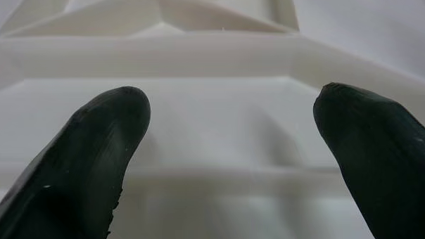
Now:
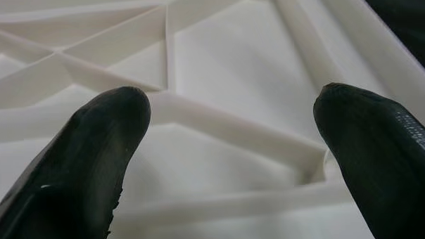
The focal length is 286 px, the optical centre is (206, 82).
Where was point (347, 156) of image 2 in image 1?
on the gripper
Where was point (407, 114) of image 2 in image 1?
on the gripper
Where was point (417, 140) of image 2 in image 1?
on the gripper
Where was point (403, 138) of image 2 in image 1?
on the gripper
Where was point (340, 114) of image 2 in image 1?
on the gripper
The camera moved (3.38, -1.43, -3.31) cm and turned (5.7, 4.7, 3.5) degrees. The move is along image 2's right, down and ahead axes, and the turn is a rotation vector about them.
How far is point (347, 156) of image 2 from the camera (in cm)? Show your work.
In image 1: it moves with the camera, so can't triangulate
Estimated depth ≈ 8.1 cm
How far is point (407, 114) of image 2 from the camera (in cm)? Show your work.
In image 1: it moves with the camera, so can't triangulate
Estimated depth ≈ 6.8 cm
